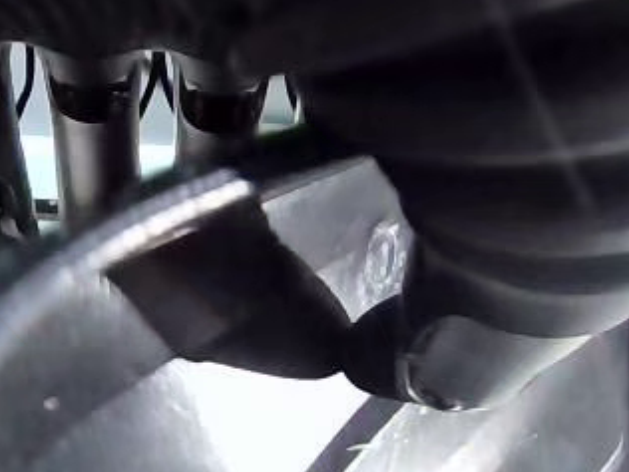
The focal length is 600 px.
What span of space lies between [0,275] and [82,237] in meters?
0.012

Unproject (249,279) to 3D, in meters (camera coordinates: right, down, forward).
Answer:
(-0.010, 0.007, 0.090)

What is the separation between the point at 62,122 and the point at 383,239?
6.4cm

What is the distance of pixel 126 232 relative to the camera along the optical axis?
82mm

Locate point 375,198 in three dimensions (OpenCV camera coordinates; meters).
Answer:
(0.009, -0.006, 0.101)

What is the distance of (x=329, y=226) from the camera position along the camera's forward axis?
96 mm

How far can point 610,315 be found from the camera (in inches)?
3.35

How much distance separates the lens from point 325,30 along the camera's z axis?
0.220 ft

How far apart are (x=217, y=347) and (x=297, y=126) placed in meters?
0.037

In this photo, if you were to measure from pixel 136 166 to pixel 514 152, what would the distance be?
7.2 cm

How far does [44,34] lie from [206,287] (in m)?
0.039

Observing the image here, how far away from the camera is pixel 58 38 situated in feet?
0.265

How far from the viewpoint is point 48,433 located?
0.086 meters

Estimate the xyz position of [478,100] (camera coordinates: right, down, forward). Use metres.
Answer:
(0.016, -0.013, 0.064)

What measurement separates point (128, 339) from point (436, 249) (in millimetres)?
46

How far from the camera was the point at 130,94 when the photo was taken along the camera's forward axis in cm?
11.3

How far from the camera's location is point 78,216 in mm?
81

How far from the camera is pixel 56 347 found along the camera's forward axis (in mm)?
77
